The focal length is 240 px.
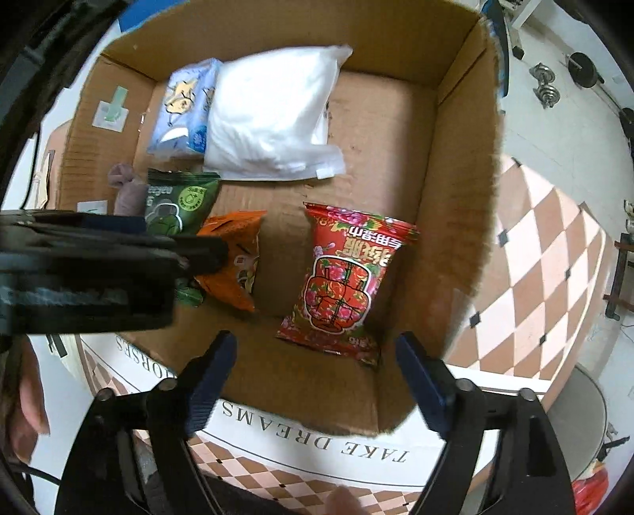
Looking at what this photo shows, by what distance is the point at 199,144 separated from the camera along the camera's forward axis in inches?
6.80

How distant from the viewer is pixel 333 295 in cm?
17.4

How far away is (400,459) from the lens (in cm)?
24.4

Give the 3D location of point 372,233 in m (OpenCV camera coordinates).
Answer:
(0.038, -0.023, 0.162)

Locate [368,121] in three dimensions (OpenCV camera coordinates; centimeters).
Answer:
(4.4, -12.2, 17.5)

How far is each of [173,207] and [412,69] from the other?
0.775 feet

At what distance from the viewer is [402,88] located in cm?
16.1

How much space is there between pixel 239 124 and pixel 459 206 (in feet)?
0.499

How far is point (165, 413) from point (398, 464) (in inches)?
13.45

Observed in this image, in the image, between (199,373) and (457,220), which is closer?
(199,373)

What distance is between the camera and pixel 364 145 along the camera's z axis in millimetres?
180

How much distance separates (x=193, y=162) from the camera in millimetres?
205

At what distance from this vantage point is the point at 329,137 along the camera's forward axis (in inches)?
7.21

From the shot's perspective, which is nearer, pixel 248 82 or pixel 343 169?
pixel 248 82

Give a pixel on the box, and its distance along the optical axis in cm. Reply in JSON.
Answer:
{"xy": [455, 159], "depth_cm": 12.0}

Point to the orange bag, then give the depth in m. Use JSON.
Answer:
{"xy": [237, 262], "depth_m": 0.192}

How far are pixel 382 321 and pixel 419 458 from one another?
0.238 m

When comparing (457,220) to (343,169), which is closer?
(457,220)

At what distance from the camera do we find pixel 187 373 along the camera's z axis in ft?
0.246

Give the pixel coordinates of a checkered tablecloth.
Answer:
(547, 254)
